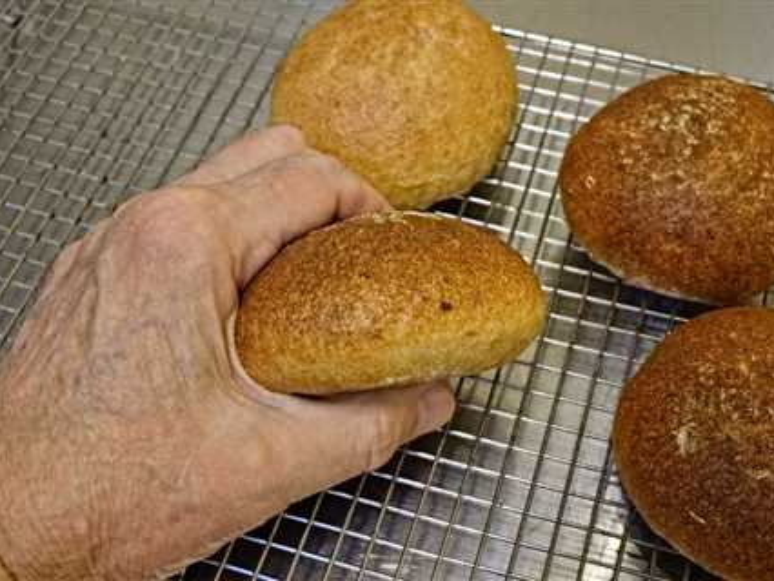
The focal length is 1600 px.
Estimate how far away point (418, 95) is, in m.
0.653
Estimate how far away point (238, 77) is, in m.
0.762
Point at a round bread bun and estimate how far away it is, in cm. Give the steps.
Position in the image: (387, 307)
Edge pixels: (238, 325), (536, 285)
Size in pixels = √((536 − 238)² + (325 − 285)²) = 301 px
Physical size ≈ 9.8 cm
Distance from the camera = focal length × physical size / size in pixels = 1600 × 9.8 / 301 = 52.1 cm
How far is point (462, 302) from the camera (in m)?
0.517
